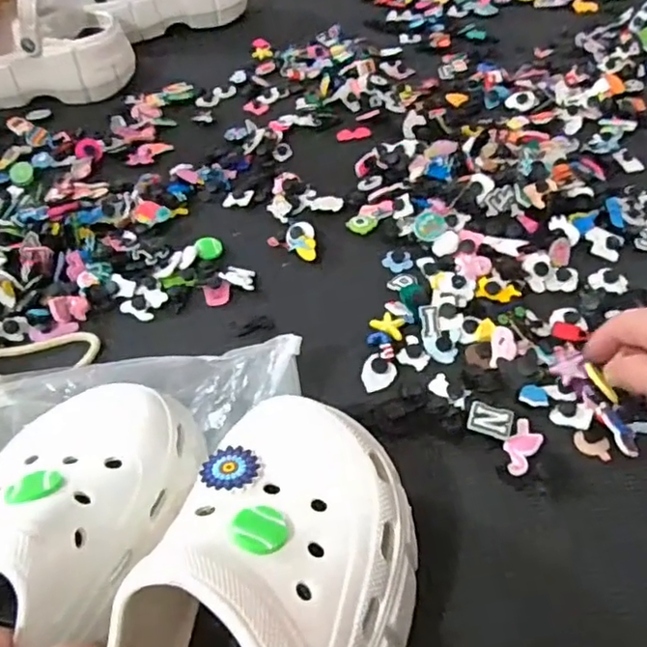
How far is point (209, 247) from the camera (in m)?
0.517
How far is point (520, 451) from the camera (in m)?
0.371
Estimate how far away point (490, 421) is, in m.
0.379
